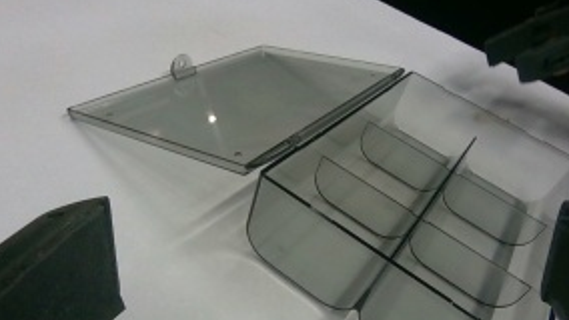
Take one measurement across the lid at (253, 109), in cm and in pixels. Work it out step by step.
Real span ≈ 15.2 cm
Opposite edges: (98, 125), (371, 97)
Span in pixels = √((371 - 98)² + (125 - 97)²) = 274 px
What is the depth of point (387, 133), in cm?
31.7
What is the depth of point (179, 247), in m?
0.20
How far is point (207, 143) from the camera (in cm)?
24.9
